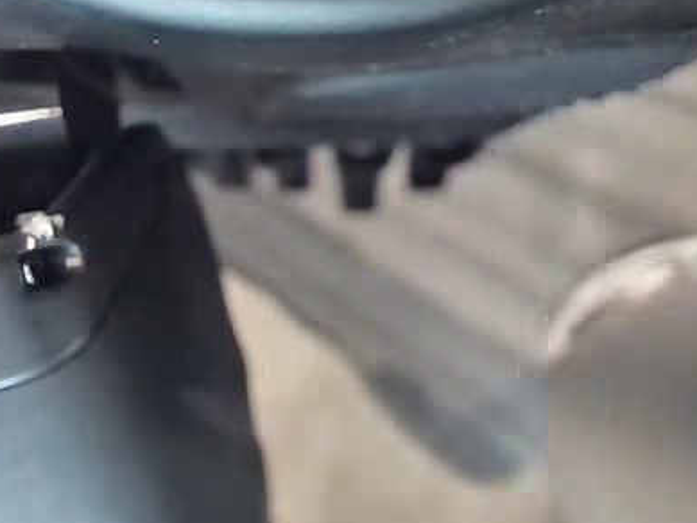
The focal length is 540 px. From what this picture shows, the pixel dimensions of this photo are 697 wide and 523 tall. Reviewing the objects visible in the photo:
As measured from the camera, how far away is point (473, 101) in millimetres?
68

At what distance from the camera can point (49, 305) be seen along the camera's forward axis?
49 millimetres

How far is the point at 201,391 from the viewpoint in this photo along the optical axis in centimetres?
6.5

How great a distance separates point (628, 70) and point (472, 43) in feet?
0.074

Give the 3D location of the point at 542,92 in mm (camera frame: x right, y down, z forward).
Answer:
(23, -21, 69)

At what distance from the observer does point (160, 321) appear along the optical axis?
0.059 m

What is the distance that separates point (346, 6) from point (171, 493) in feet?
0.180

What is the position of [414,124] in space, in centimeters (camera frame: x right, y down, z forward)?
(0.9, -1.8, 7.2)

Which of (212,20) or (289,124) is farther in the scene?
(289,124)

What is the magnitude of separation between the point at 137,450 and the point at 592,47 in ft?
0.213

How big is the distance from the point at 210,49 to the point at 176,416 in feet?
0.133

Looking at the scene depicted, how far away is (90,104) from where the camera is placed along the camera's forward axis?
5.6 cm

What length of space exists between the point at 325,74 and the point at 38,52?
0.100 ft

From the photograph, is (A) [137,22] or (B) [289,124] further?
(B) [289,124]

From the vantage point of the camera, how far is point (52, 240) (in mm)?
49

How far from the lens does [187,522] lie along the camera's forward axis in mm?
62

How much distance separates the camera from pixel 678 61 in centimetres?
6.7

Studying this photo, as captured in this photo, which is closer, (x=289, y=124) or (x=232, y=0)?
(x=232, y=0)

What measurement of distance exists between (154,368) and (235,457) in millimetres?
20

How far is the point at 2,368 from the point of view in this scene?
0.162ft

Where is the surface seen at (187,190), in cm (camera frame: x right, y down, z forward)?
(-2.1, -0.9, 6.8)
